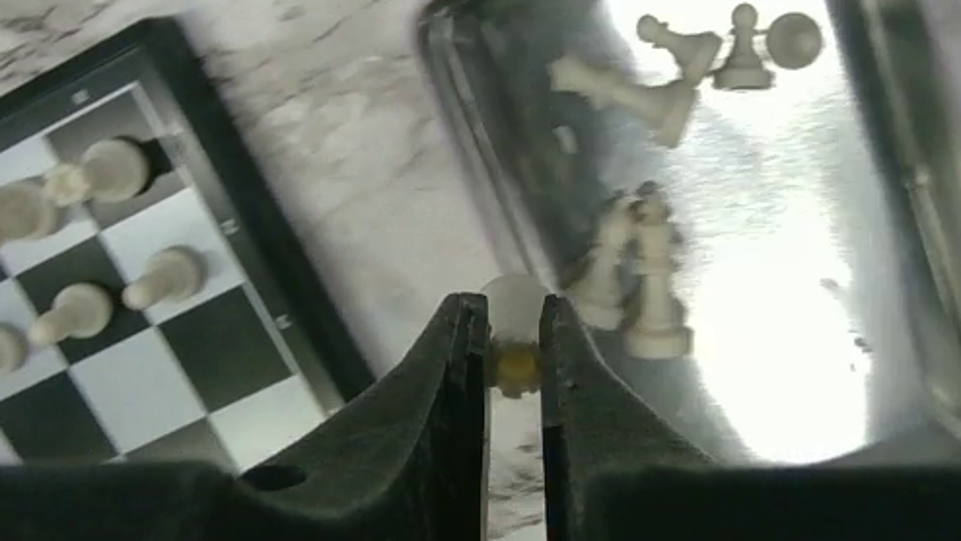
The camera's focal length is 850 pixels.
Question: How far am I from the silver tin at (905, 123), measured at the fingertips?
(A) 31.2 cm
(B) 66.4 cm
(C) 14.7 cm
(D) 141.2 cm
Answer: C

